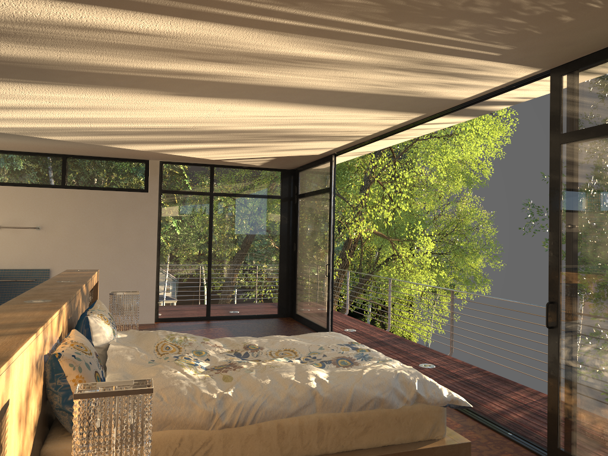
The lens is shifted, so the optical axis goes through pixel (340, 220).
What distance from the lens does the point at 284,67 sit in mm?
2564

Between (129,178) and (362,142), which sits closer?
(362,142)

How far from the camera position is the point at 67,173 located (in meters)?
7.64

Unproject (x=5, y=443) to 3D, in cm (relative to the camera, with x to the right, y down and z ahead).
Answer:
(-104, 69, 162)

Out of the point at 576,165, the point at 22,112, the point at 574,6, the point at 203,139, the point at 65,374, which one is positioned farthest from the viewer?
the point at 203,139

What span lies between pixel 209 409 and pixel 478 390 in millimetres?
3007

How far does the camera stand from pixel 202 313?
27.2ft

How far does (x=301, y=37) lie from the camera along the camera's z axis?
214 centimetres

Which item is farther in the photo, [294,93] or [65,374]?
[294,93]

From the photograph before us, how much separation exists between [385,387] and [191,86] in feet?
6.23

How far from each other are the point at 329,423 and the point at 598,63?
2506 mm

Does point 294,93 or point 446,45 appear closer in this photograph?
point 446,45

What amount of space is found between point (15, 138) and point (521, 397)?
15.0 ft

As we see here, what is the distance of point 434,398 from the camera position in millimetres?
2918

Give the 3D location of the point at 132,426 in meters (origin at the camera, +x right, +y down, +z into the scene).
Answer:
(-0.70, 0.69, 1.76)

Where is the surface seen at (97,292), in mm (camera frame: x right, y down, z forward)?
(-2546, 755, 5481)

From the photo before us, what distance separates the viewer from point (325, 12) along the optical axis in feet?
6.24

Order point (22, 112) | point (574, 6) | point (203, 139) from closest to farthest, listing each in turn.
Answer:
point (574, 6) → point (22, 112) → point (203, 139)

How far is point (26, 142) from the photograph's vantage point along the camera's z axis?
4.35 m

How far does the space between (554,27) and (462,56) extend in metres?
0.48

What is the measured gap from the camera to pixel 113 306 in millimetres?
4517

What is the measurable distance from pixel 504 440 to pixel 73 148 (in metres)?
4.53

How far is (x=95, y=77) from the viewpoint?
2.34m
